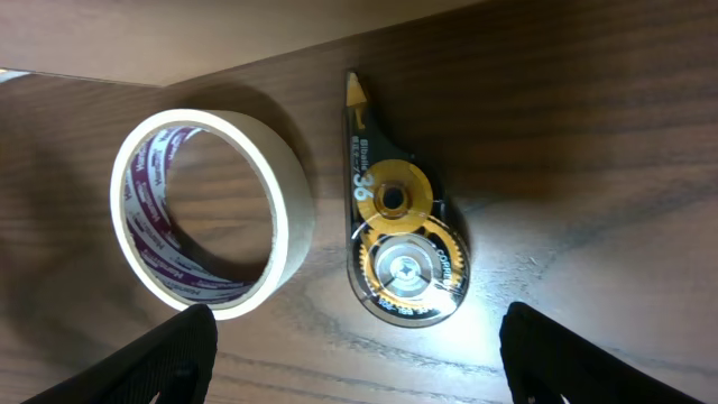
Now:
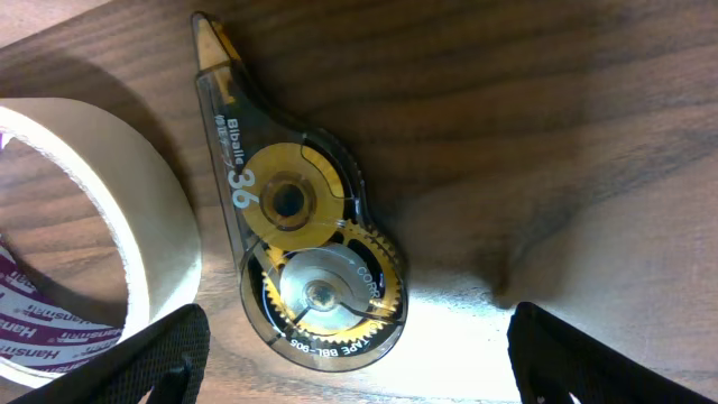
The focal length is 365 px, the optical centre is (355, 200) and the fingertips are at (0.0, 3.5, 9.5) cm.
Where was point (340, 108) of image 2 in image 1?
[436, 139]
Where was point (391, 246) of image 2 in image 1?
[460, 240]
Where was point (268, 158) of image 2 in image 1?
[383, 168]
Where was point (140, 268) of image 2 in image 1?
[286, 234]
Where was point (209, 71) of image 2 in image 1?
[351, 107]
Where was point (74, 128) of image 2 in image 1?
[255, 134]
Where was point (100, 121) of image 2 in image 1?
[266, 131]
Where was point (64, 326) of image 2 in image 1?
[199, 275]
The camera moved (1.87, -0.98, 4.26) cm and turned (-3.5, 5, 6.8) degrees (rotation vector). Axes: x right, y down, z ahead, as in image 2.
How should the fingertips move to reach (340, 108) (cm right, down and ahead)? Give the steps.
In image 1: (436, 139)
Lens distortion: small
With the camera's turn undone = (436, 139) rotated by (3.5, -5, -6.8) degrees = (395, 110)
Shift in x = 395 - 340 = 55 px
Pixels from centre = 395 - 355 = 40 px
Depth = (focal length · move right - pixels from centre · move ahead) / shift = (365 · 1.87 - 40 · 4.26) / 55 = (682.55 - 170.4) / 55 = 512.15 / 55 = 9.3 cm
Right of the camera = (x - centre x) · depth / focal length = (340 - 355) · 9.3 / 365 = -0.4 cm
Down from the camera = (y - centre y) · depth / focal length = (108 - 200) · 9.3 / 365 = -2.3 cm
Offset = (right, down, depth) - fingertips = (-0.4, -2.3, 9.3) - (0.0, 3.5, 9.5) = (-0.4, -5.8, -0.2) cm
Between the fingers? no
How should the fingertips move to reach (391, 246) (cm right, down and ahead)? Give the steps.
In image 1: (460, 240)
Lens distortion: small
With the camera's turn undone = (460, 240) rotated by (3.5, -5, -6.8) degrees = (429, 206)
Shift in y = 206 - 246 = -40 px
Pixels from centre = 206 - 200 = 6 px
Depth = (focal length · move down - pixels from centre · move ahead) / shift = (365 · (-0.98) - 6 · 4.26) / (-40) = (-357.7 - 25.56) / (-40) = -383.26 / (-40) = 9.6 cm
Right of the camera = (x - centre x) · depth / focal length = (391 - 355) · 9.6 / 365 = 0.9 cm
Down from the camera = (y - centre y) · depth / focal length = (246 - 200) · 9.6 / 365 = 1.2 cm
Offset = (right, down, depth) - fingertips = (0.9, 1.2, 9.6) - (0.0, 3.5, 9.5) = (0.9, -2.3, 0.1) cm
Between the fingers? no
